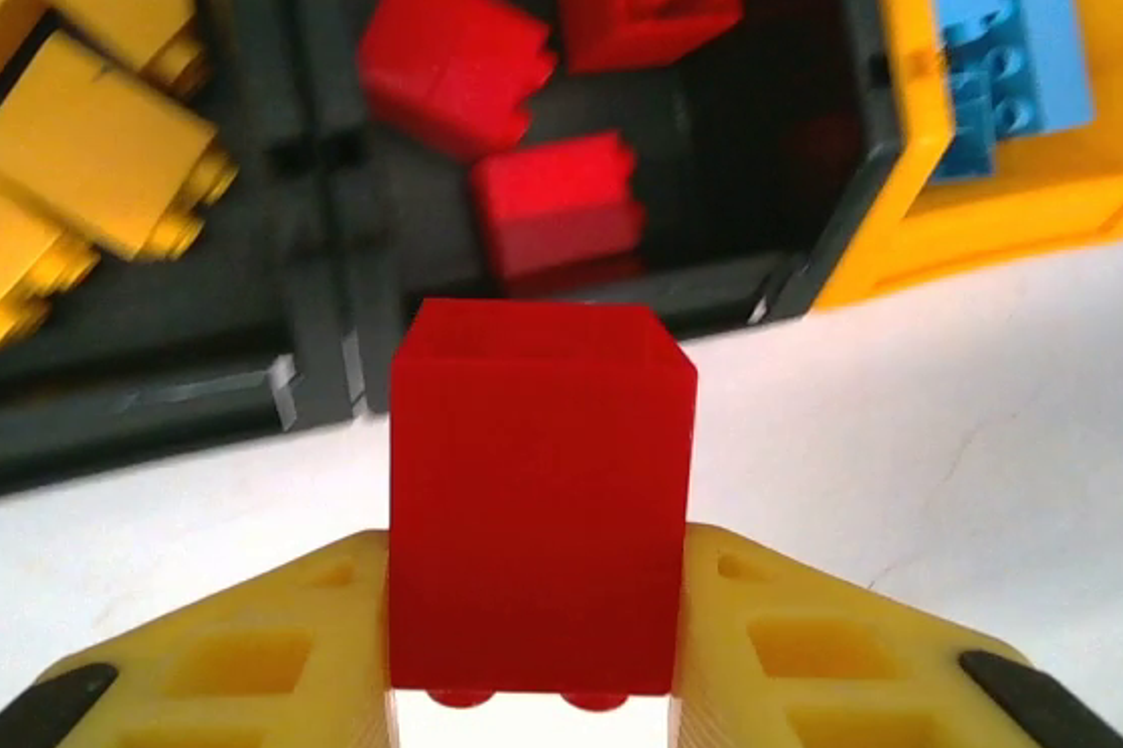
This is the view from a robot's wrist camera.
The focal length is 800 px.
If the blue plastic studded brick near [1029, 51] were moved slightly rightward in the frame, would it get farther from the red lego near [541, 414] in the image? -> yes
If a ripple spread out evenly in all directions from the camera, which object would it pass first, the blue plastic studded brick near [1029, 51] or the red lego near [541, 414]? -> the red lego
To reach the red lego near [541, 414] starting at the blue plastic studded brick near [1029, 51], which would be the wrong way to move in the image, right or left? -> right
